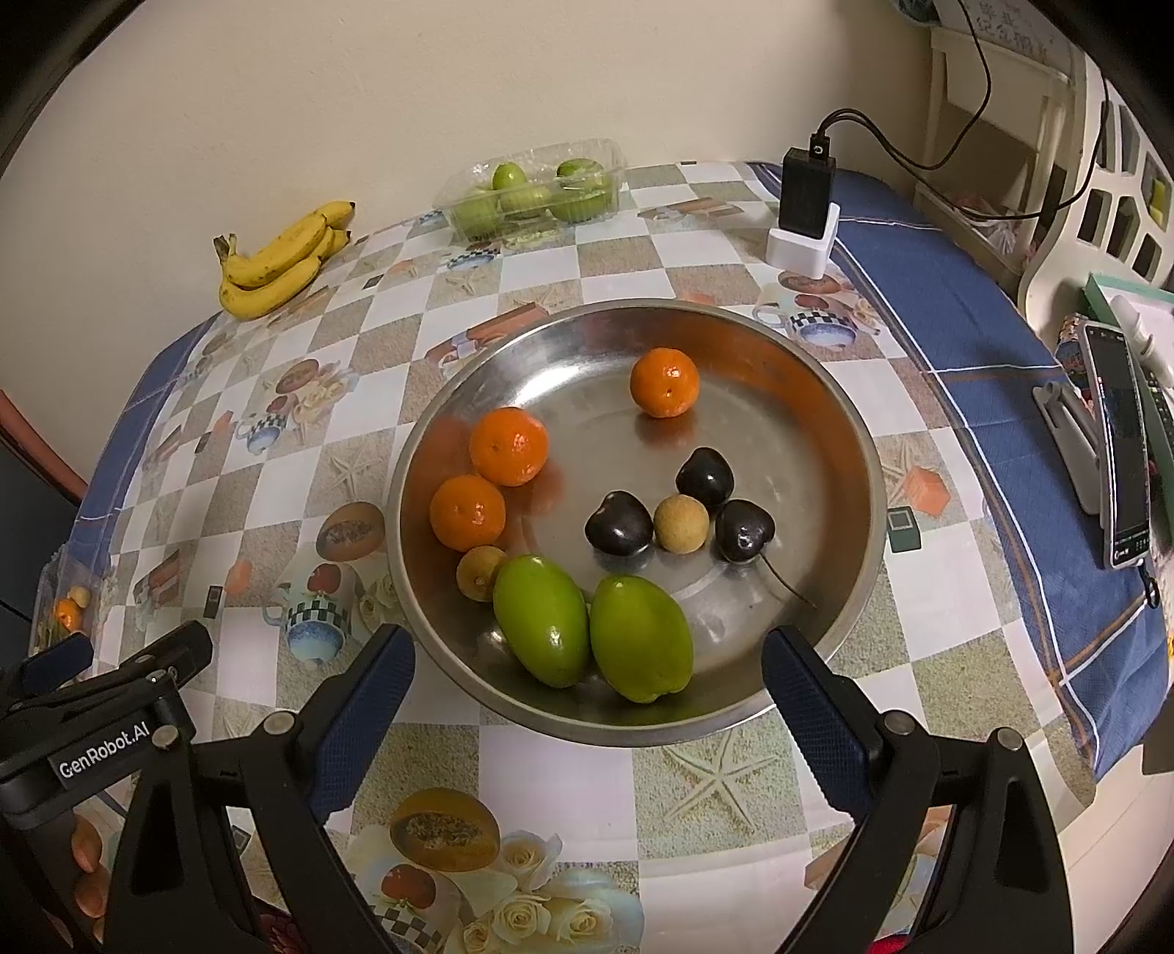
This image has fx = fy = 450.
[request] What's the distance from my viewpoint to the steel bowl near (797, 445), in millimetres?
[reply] 217 millimetres
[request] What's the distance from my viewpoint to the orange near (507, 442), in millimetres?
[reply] 214 millimetres
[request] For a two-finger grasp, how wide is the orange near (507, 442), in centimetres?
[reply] 4.0 centimetres
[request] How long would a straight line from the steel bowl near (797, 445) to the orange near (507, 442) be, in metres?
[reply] 0.149 metres
